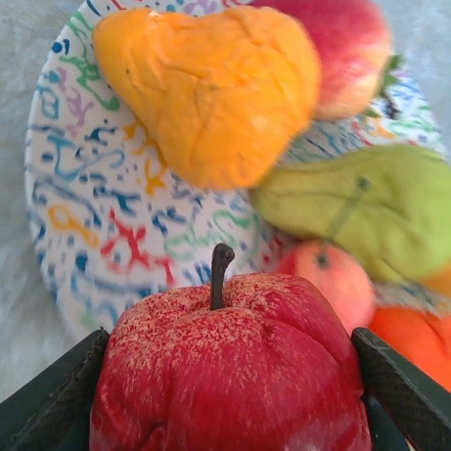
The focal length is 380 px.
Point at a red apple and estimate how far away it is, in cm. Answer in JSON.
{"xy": [226, 364], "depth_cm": 6.9}
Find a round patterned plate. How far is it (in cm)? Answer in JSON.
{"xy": [80, 217], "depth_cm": 14.0}
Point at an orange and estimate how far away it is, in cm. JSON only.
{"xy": [427, 348], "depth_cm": 14.6}
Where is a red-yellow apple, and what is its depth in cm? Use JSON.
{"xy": [343, 40], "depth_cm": 16.3}
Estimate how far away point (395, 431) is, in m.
0.08
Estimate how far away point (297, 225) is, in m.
0.17
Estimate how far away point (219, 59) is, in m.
0.12
